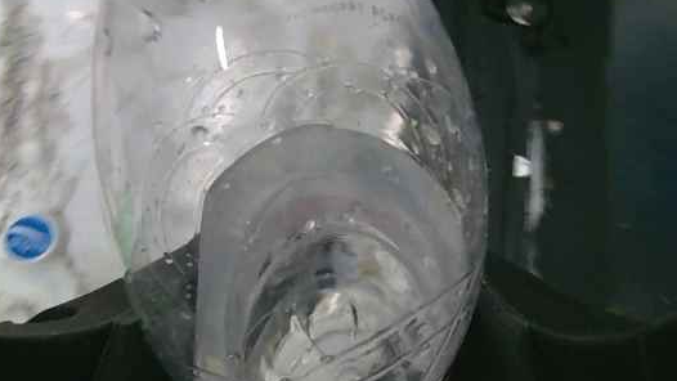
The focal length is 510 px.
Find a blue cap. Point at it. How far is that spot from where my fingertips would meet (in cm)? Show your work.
Where the fingertips would meet: at (339, 219), depth ≈ 14.9 cm
Blue cap: at (30, 238), depth ≈ 29.5 cm
Forward = object depth − fingertip depth = 29.5 − 14.9 = 14.6 cm
Right of the fingertips ≈ -19.0 cm
Down from the fingertips ≈ 3.1 cm
Total distance = √(forward² + right² + down²) = √(14.6² + (-19.0)² + 3.1²) = 24.2 cm
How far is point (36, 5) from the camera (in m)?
0.335
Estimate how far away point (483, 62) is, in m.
0.394
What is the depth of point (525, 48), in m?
0.404
